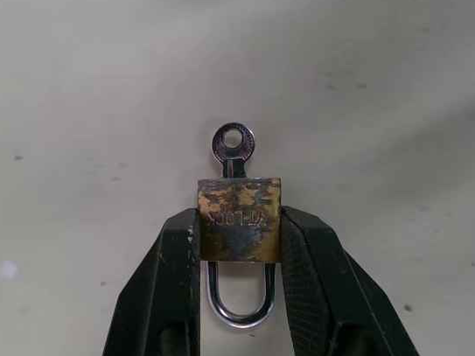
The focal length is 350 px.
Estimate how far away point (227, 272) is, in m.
0.104
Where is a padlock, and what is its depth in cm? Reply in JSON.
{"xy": [239, 207], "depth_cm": 9.4}
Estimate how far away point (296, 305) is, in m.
0.078
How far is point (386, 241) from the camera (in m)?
0.101
